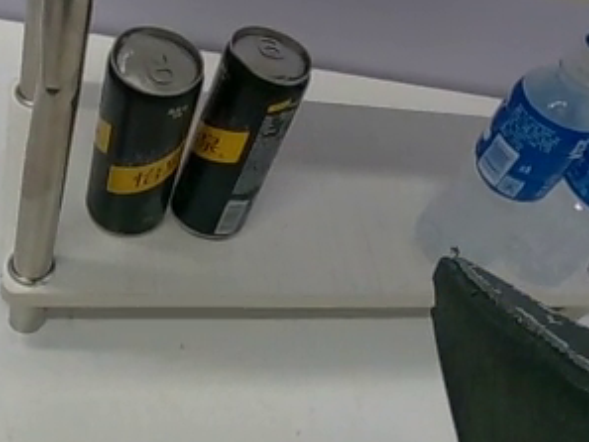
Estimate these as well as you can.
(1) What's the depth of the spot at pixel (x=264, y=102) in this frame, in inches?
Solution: 18.2
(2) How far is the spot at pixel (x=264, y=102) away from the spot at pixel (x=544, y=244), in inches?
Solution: 10.6
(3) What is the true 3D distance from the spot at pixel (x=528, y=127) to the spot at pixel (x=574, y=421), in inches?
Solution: 17.2
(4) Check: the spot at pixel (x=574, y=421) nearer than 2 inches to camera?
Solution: No.
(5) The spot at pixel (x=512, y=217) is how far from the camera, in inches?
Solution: 22.2
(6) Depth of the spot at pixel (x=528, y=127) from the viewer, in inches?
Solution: 19.9
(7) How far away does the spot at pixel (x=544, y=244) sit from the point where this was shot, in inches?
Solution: 23.9
